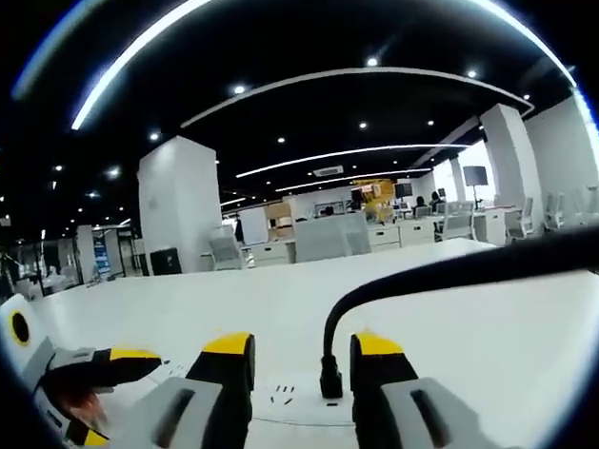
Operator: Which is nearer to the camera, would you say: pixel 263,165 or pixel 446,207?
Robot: pixel 446,207
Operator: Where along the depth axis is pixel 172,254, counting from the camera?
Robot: 7.2ft
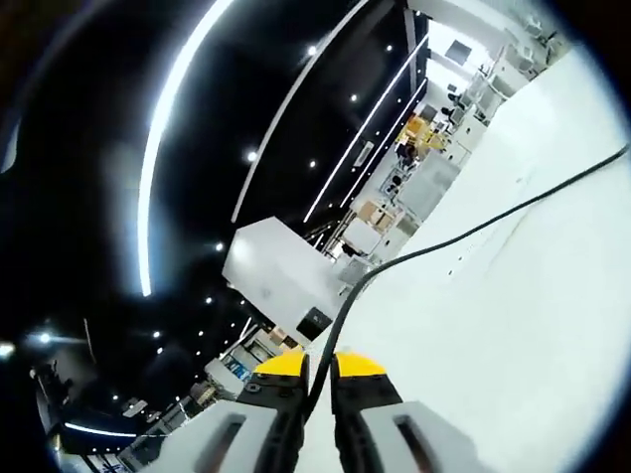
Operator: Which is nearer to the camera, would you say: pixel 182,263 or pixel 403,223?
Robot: pixel 403,223
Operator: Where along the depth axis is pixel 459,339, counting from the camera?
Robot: 0.6ft
